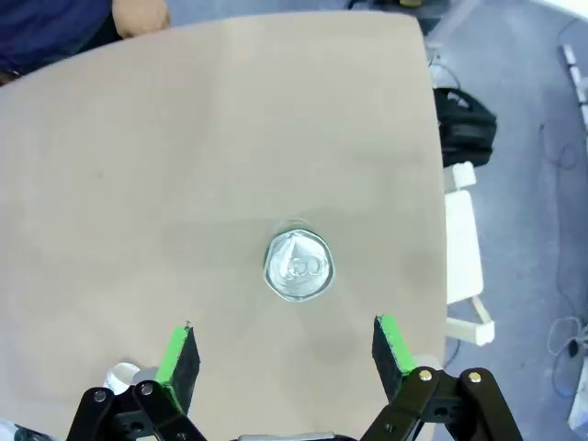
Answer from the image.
distance camera the surface at (310, 254)
About 230 mm.

In this image, which is closer: the surface at (196, 76) or the surface at (481, 29)?
The surface at (196, 76).

What depth does the camera see the surface at (92, 99) at?
About 354 mm.

